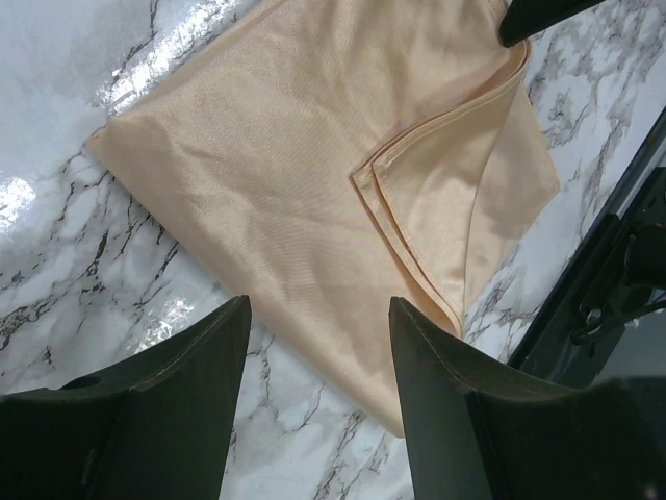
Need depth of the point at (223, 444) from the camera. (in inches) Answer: Maybe 4.4 inches.
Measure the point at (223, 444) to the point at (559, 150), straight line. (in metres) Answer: It's about 0.347 metres.
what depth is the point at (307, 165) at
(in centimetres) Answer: Depth: 22.2 centimetres.
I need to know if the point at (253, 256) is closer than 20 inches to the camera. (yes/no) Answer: Yes.
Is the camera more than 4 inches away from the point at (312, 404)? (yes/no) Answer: Yes.
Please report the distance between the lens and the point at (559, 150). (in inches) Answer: Looks like 13.4 inches.
